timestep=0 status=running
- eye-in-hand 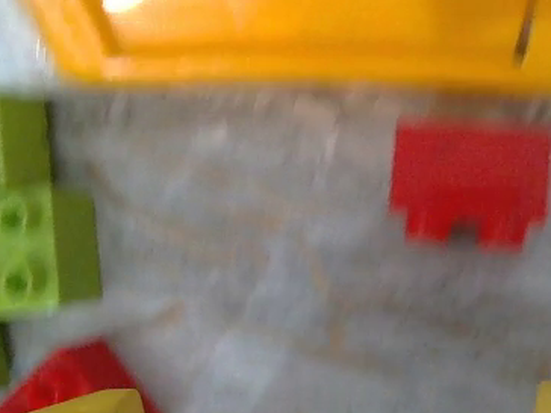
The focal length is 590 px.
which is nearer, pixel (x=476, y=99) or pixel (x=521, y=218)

pixel (x=521, y=218)

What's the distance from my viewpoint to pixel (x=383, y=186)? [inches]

~6.0in

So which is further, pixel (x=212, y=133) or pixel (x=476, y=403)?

pixel (x=212, y=133)

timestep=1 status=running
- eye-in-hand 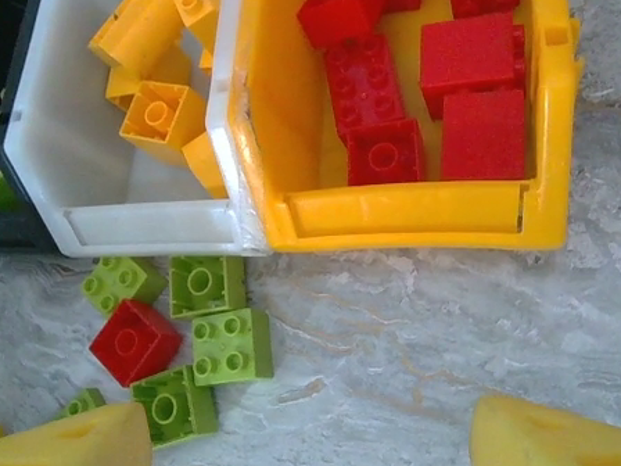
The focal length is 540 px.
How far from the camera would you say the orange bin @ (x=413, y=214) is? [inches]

~8.4in

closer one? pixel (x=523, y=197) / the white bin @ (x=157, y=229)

pixel (x=523, y=197)

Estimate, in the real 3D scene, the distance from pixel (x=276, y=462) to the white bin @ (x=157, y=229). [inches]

~4.8in

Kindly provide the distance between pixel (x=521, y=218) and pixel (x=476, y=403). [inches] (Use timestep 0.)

~2.1in

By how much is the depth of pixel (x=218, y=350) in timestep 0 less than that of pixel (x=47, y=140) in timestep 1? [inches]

4.0in

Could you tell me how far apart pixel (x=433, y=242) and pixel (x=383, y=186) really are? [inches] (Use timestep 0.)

~0.8in

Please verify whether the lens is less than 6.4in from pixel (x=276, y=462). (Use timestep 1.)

no

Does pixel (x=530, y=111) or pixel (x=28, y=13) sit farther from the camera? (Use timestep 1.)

pixel (x=28, y=13)

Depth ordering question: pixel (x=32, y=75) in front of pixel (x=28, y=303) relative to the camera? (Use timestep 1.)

yes

